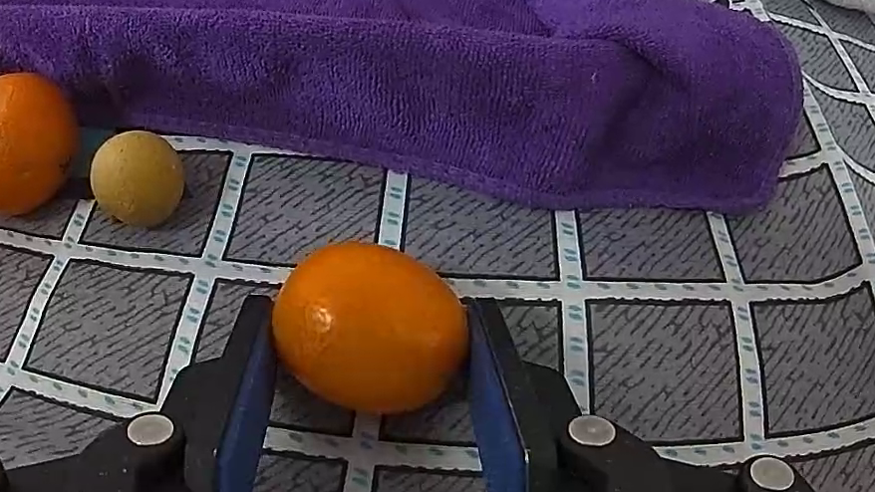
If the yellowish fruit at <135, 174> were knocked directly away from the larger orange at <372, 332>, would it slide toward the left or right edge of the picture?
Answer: left
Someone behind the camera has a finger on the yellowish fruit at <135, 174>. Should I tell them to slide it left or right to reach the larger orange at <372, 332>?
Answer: right
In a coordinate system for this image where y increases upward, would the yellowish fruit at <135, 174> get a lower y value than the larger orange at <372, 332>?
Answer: no
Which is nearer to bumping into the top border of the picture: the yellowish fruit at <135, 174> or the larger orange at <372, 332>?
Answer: the yellowish fruit
